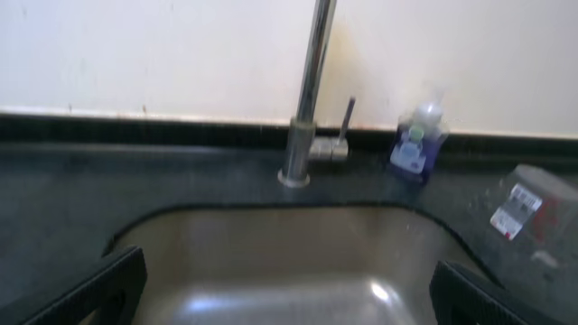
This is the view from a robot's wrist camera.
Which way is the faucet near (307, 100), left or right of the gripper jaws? right
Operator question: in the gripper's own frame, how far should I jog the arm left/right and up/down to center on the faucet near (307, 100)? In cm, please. 1.9 cm right / 3.3 cm down
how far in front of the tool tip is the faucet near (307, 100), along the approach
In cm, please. 31.2 cm
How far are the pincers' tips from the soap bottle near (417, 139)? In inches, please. 17.1 in
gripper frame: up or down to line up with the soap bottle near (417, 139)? down
